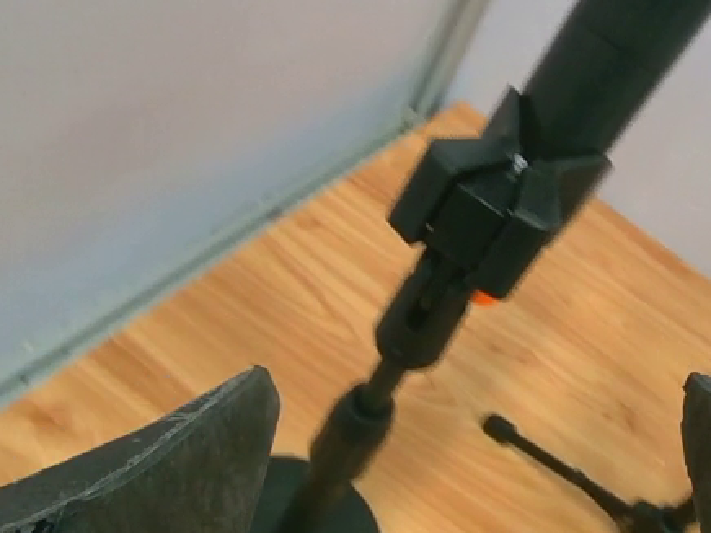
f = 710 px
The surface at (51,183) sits 0.366 metres from the camera.
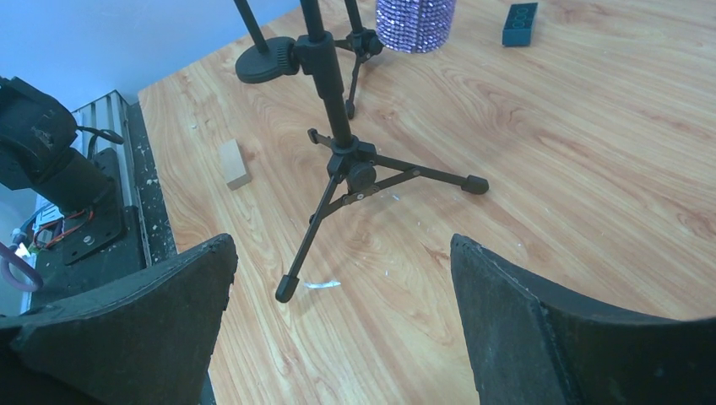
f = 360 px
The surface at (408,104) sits 0.425 metres from the camera.
